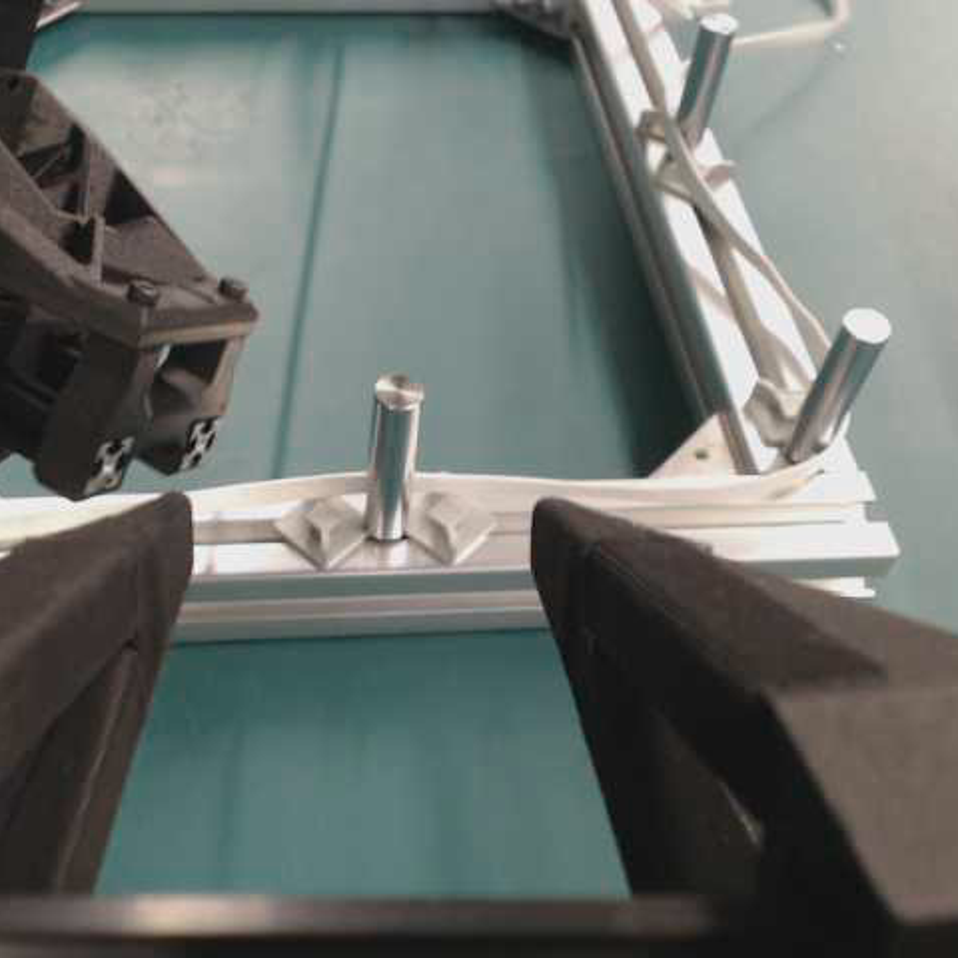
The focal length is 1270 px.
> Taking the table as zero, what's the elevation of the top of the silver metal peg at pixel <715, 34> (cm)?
8.3 centimetres
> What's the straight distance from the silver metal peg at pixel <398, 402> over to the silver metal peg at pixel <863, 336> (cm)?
12.2 centimetres
